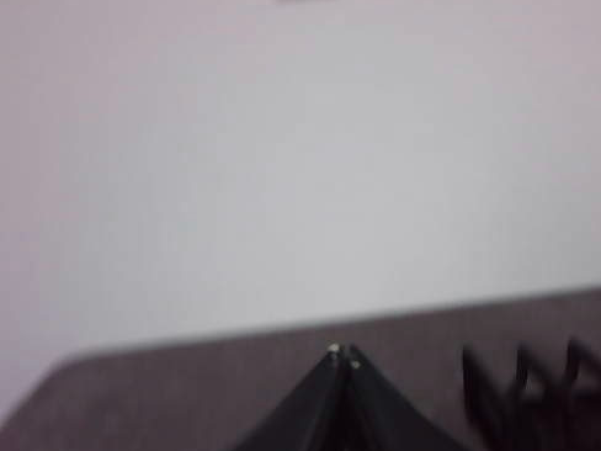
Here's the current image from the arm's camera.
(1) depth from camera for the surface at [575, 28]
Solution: approx. 76.1cm
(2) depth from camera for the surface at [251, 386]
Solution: approx. 69.2cm
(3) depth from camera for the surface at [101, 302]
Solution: approx. 83.3cm
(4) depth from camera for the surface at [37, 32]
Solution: approx. 76.4cm
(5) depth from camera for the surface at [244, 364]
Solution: approx. 75.1cm
